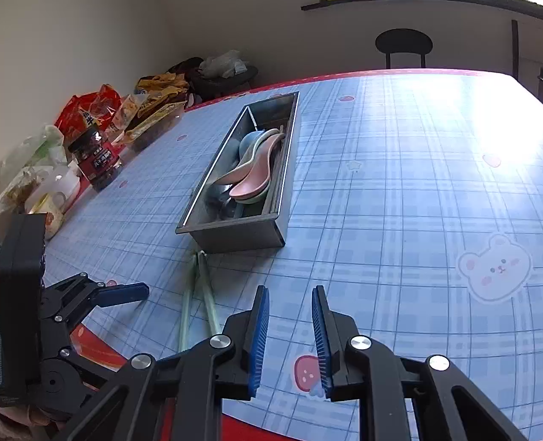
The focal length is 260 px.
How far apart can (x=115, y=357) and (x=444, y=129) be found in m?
0.451

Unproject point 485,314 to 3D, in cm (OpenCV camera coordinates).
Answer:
(13.8, 6.1, 11.9)

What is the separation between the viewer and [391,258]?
178 millimetres

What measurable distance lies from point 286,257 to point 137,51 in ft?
4.570

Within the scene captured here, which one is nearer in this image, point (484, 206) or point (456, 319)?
point (456, 319)

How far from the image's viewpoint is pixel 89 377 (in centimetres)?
11.0

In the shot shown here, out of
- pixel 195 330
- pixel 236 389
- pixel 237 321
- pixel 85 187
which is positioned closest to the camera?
pixel 236 389

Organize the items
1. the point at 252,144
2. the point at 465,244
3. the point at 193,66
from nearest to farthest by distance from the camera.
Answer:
the point at 465,244
the point at 252,144
the point at 193,66

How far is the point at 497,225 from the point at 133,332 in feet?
1.112

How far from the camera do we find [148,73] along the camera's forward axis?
1.095 meters

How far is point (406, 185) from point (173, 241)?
25.3 centimetres

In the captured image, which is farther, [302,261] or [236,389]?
[302,261]

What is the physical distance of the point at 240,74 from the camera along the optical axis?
1.074 m

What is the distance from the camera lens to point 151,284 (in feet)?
0.809

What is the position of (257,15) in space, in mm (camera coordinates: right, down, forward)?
(-89, -1032, 1020)

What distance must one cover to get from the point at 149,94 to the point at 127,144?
59.9 cm

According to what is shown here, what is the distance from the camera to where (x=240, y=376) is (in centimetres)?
6.6

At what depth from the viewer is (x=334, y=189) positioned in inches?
9.93

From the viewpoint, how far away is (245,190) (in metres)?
0.262

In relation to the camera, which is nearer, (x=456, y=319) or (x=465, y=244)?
(x=456, y=319)

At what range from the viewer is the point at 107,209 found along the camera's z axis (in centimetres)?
42.8

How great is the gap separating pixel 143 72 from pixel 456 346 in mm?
1485

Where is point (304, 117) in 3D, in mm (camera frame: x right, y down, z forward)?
(51, -166, 397)
